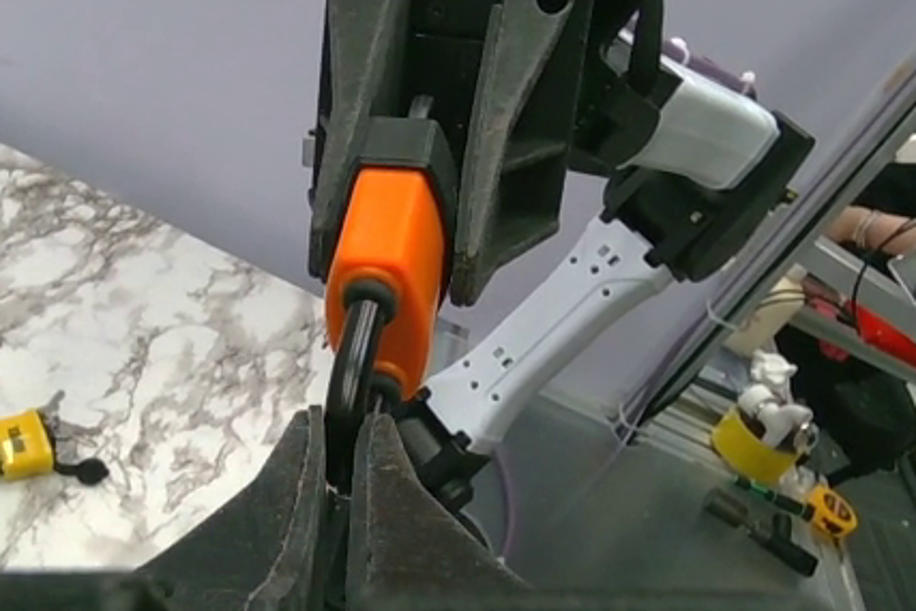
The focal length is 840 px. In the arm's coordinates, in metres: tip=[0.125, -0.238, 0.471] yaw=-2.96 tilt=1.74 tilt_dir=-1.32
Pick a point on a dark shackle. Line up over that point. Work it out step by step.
Dark shackle: pixel (361, 365)
Spot straight below the gripper: below the picture
Offset right in the picture ≈ -0.001 m
Offset up in the picture ≈ 0.007 m
Picture right, in the arm's axes = (cos(yaw), sin(yaw)) = (cos(-2.96), sin(-2.96)) = (-0.984, -0.181)
Picture up, in the arm's axes = (-sin(yaw), cos(yaw)) = (0.181, -0.984)
Move = offset right × picture right + offset up × picture up = -0.001 × (-0.984, -0.181) + 0.007 × (0.181, -0.984) = (0.002, -0.007) m
Target = tip + move = (0.125, -0.238) + (0.002, -0.007) = (0.127, -0.245) m
Distance to move = √(0.002² + (-0.007)²) = 0.007 m
Lined up to begin with (within 0.02 m)? 0.007 < 0.02, so yes
